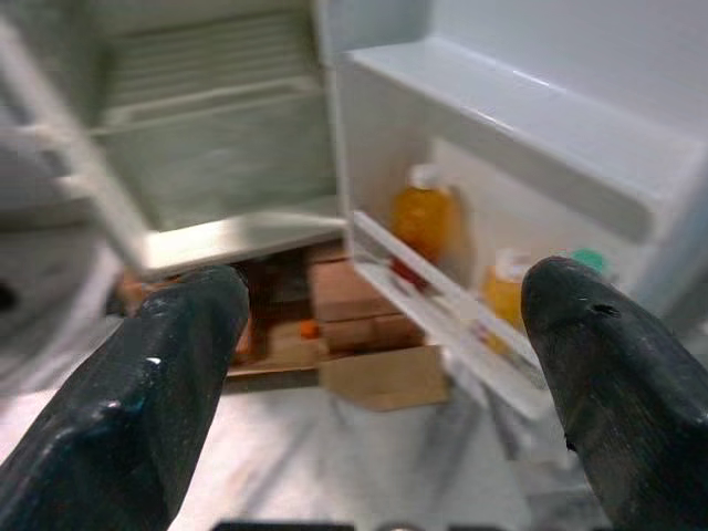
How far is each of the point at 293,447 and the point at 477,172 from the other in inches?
23.61

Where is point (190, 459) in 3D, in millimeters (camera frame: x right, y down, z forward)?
(-28, 33, 75)

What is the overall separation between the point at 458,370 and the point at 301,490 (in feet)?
1.19

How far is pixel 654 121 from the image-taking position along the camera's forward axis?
0.926ft

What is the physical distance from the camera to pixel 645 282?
297mm

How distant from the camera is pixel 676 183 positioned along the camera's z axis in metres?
0.25

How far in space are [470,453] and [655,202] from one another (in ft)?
2.12

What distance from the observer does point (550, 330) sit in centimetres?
8.7

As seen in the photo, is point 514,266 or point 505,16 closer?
point 505,16

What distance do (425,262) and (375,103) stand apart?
18.1 centimetres

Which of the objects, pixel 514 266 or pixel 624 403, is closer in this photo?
pixel 624 403

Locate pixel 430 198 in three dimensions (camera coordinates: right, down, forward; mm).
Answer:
(83, -75, 502)

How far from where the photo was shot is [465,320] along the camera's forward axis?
0.53 m

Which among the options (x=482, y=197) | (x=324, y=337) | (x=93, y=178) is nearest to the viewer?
(x=482, y=197)

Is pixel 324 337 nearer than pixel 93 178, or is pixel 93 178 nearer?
pixel 93 178

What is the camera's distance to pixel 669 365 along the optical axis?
0.200ft

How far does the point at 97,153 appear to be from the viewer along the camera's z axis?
653 millimetres

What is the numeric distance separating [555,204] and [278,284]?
2.346 feet

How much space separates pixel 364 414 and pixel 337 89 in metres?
0.60

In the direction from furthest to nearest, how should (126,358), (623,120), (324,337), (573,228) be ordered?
(324,337), (573,228), (623,120), (126,358)

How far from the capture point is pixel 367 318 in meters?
0.82

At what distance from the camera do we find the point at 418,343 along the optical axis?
86.8 centimetres

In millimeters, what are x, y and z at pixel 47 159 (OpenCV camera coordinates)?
(-410, -140, 592)
